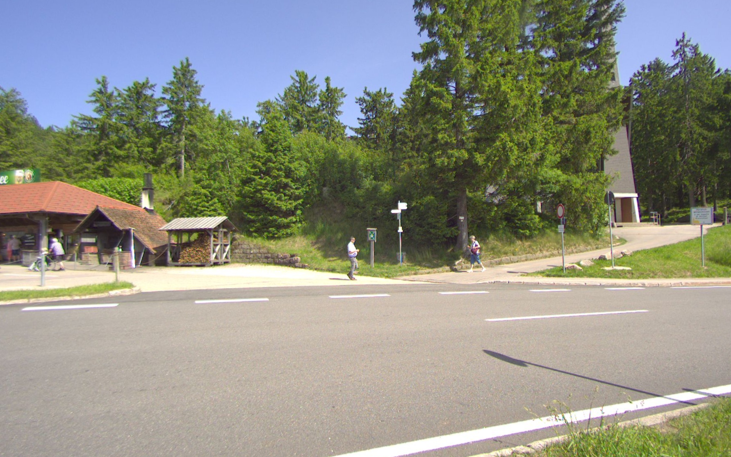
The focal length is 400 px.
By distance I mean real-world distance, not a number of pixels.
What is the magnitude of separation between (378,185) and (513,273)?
13.5 m

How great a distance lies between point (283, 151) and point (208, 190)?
20.1 ft

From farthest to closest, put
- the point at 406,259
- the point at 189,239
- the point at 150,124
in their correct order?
1. the point at 150,124
2. the point at 189,239
3. the point at 406,259

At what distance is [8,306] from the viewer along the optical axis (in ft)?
24.2

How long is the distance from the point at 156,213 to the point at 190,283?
1865 cm

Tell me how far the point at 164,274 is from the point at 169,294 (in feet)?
32.1

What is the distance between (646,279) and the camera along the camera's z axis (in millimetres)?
14117

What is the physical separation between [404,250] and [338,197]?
24.3 ft

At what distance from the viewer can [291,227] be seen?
26.4 m

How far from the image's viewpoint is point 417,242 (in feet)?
75.7

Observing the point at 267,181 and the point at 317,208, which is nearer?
the point at 267,181

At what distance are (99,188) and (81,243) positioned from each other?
45.5 feet

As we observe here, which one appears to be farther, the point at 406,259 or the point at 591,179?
the point at 591,179

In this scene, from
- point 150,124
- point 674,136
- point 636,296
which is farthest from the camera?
point 150,124

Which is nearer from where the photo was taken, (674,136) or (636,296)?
(636,296)

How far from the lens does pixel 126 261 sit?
23.4 m

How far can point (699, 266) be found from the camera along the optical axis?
18.5 m

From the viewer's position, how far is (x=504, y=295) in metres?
9.81

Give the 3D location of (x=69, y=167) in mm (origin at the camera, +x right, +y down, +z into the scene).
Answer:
(-48395, -9556, 65629)

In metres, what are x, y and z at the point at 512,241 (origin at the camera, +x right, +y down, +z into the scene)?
(8.28, 0.69, 22.85)

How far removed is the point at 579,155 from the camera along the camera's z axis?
24996mm

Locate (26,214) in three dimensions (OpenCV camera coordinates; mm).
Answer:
(-21289, -825, 25218)

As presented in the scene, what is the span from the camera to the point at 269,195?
25.5 meters
